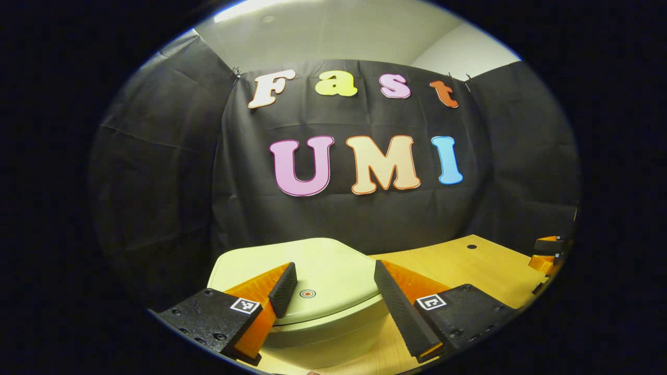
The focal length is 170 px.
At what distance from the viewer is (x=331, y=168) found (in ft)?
2.25

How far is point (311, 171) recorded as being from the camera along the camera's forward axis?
26.95 inches

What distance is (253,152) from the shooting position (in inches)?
26.76

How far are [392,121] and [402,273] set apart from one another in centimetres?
79.0

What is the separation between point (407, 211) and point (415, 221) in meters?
0.08

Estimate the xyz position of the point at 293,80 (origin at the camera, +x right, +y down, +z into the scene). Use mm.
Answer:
(-213, -677, 699)

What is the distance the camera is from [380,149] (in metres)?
0.70

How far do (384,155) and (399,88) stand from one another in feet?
1.59

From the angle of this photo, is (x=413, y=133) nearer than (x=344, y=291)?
No

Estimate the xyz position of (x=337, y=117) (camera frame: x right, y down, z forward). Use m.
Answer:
(0.022, -0.373, 0.694)

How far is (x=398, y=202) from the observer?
2.285 feet

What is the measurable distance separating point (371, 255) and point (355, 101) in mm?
846

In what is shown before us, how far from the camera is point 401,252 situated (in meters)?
0.68

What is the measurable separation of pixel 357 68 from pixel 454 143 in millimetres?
730

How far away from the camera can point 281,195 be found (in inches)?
27.11

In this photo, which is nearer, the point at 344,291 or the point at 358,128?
the point at 344,291

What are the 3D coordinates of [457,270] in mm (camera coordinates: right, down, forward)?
(456, 336, 400)

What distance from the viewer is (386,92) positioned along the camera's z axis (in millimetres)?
706

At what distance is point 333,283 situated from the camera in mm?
124

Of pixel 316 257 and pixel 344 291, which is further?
pixel 316 257

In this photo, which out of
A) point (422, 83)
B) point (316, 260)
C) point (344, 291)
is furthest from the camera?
point (422, 83)

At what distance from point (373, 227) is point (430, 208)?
0.30m

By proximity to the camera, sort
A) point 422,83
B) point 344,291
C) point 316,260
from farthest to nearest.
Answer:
point 422,83 → point 316,260 → point 344,291
